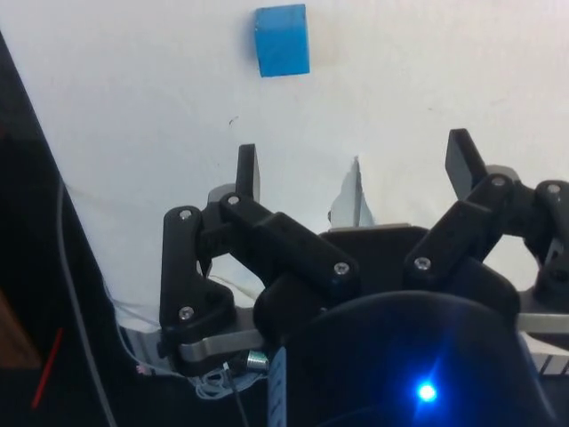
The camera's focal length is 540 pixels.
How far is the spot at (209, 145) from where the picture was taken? 65.8 cm
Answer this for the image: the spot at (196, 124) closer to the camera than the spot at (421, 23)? no
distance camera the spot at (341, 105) 61.4 cm
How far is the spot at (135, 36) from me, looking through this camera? 56.4 cm
